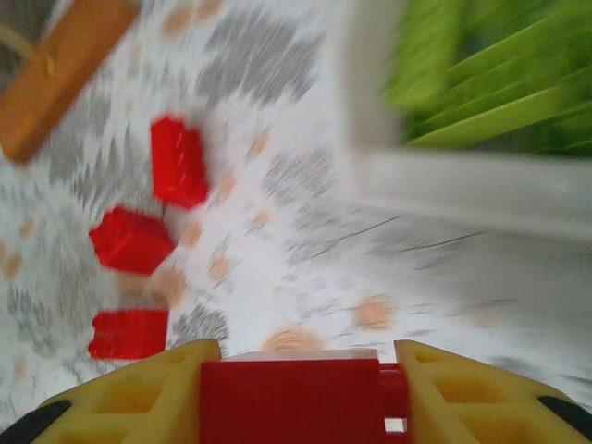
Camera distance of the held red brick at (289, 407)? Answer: Along the camera's viewing axis, the held red brick at (289, 407) is 73mm out.
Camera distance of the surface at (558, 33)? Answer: Along the camera's viewing axis, the surface at (558, 33) is 145mm out.
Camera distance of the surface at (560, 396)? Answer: Along the camera's viewing axis, the surface at (560, 396) is 63mm out.
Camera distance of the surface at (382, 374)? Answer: Along the camera's viewing axis, the surface at (382, 374) is 82mm out.
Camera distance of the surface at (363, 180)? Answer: Along the camera's viewing axis, the surface at (363, 180) is 160mm out.
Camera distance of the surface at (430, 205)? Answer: Along the camera's viewing axis, the surface at (430, 205) is 151mm out.
